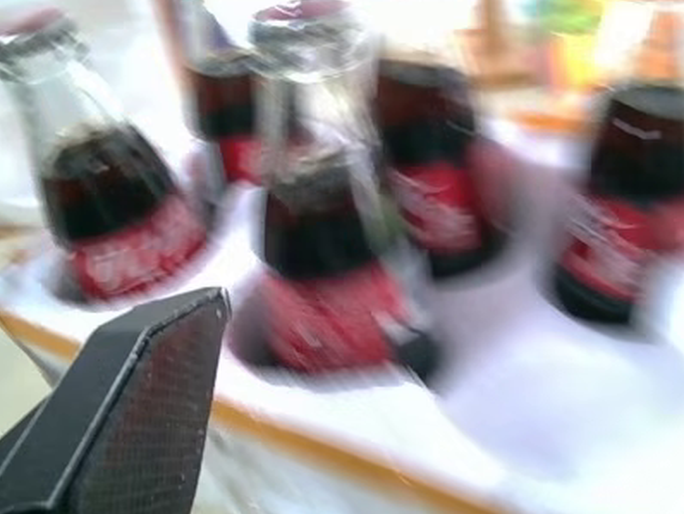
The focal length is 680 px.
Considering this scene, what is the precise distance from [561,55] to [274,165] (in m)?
0.306

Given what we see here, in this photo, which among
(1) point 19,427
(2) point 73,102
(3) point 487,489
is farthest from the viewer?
(2) point 73,102

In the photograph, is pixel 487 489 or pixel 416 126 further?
pixel 416 126

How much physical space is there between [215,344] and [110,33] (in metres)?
0.390

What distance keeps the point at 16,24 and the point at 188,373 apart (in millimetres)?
175

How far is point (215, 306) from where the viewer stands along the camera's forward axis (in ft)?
0.322

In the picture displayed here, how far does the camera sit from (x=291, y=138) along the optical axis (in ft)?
0.616

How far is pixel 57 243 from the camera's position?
23.8cm

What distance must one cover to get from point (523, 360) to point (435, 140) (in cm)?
8.0

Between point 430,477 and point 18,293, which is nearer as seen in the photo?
point 430,477

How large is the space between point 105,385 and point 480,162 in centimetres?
19.5

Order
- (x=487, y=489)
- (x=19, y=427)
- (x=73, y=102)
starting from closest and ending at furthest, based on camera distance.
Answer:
(x=19, y=427) < (x=487, y=489) < (x=73, y=102)

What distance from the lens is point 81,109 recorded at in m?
0.222

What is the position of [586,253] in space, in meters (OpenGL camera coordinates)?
(0.079, 0.001, -0.216)

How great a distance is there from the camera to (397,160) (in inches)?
9.41

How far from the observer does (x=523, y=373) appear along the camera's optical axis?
0.203m

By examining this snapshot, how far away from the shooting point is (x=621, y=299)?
21.2 centimetres

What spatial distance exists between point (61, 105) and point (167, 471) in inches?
6.82

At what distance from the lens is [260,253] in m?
0.202

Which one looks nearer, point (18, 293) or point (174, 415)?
point (174, 415)

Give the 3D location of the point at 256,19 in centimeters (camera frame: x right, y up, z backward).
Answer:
(-2.2, 6.3, -18.1)

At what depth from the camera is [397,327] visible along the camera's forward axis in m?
0.205

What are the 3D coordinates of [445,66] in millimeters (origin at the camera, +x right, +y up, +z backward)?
(36, 66, -234)
